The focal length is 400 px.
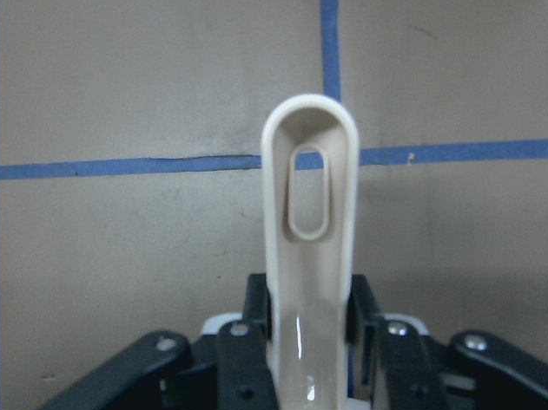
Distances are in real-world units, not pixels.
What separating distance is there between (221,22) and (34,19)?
13.1 cm

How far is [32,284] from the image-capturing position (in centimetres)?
26.5

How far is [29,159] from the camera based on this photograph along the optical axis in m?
0.268

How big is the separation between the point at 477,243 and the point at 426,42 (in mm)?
114

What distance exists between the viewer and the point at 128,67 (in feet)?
0.847

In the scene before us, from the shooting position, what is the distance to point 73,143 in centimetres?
26.3

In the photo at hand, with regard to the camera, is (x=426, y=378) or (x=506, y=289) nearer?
(x=426, y=378)

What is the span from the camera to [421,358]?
0.092m

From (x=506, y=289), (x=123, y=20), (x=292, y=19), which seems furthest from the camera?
(x=123, y=20)

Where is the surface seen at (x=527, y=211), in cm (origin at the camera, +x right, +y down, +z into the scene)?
(13.3, 0.4, 21.0)

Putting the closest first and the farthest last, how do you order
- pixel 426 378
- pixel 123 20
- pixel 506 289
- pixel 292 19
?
1. pixel 426 378
2. pixel 506 289
3. pixel 292 19
4. pixel 123 20

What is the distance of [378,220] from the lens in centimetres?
22.4

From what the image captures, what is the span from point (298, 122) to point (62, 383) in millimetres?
232

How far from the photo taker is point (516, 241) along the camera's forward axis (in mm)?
210

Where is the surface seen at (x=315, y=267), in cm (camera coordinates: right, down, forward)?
(1.7, 2.5, 15.9)

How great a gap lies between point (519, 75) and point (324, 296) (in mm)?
164

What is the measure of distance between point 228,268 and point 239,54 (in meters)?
0.129

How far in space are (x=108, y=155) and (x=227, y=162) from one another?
3.15 inches

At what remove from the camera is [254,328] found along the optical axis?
0.354 ft

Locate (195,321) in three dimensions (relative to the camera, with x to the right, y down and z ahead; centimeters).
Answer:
(-4.7, 7.0, 24.2)

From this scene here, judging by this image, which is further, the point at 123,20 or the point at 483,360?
the point at 123,20

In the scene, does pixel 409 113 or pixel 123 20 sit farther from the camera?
pixel 123 20

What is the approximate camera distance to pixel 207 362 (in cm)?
10.3
